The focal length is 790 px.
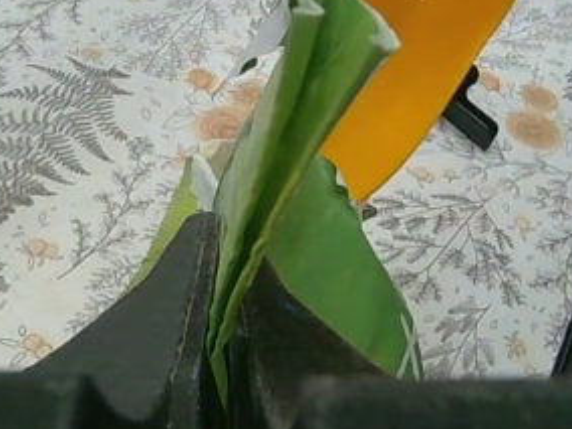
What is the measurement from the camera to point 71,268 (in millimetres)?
428

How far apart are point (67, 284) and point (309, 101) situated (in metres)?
0.348

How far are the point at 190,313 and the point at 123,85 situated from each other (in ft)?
1.509

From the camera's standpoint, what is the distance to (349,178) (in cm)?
25.8

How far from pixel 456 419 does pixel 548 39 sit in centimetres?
68.2

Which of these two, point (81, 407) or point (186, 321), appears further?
point (186, 321)

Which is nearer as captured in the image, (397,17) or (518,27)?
(397,17)

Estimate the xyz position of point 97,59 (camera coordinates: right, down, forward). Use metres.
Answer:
(-0.134, -0.110, 0.547)

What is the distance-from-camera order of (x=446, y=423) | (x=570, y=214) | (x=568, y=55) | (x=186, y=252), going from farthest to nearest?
(x=568, y=55)
(x=570, y=214)
(x=186, y=252)
(x=446, y=423)

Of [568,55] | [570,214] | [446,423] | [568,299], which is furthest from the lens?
[568,55]

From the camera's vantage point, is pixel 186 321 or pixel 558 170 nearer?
pixel 186 321

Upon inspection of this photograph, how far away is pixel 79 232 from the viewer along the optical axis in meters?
0.445

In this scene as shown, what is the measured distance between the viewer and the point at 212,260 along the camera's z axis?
11.7 centimetres

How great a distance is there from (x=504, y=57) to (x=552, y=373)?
28.5cm

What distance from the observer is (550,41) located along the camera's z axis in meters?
0.660

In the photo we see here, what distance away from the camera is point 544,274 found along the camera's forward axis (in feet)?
1.594

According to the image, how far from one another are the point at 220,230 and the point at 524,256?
39.1cm

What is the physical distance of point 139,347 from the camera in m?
0.085

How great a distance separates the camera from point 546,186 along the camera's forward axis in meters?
0.539

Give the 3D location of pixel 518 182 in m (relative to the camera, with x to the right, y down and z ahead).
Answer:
(0.154, -0.022, 0.537)

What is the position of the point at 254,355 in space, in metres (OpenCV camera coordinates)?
(-0.003, 0.014, 0.084)

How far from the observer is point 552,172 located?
0.549 meters

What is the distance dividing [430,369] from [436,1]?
0.779 feet
